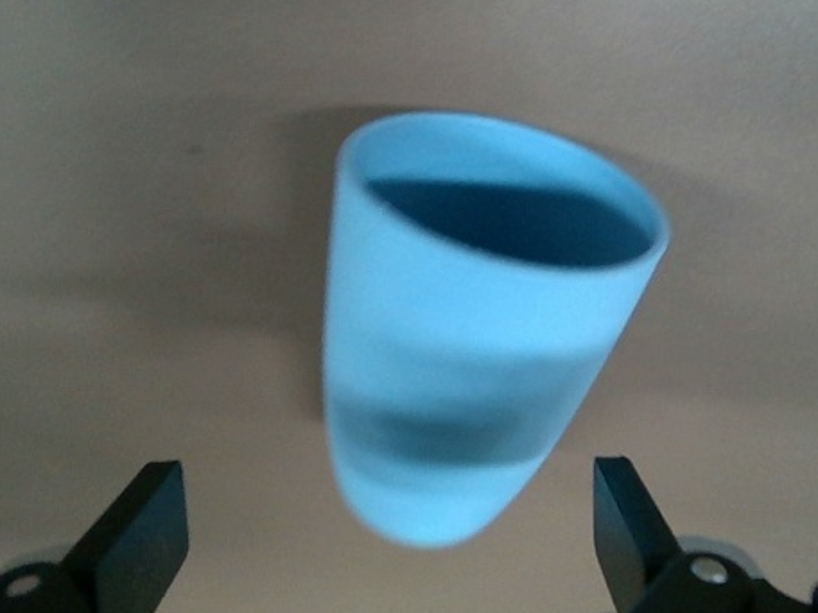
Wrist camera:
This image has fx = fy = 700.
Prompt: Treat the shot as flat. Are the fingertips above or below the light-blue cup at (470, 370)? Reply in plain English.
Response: The fingertips appear below the light-blue cup at (470, 370) in the shot.

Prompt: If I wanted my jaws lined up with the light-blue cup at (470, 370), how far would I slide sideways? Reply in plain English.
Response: Measured left/right from the fingertips, the light-blue cup at (470, 370) sits 1.9 cm right.

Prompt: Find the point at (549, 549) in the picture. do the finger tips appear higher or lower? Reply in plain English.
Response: The finger tips are higher in the picture.

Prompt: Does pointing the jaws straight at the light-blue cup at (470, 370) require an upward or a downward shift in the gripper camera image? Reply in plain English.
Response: To point right at the light-blue cup at (470, 370), the image-frame shift for the gripper is up.

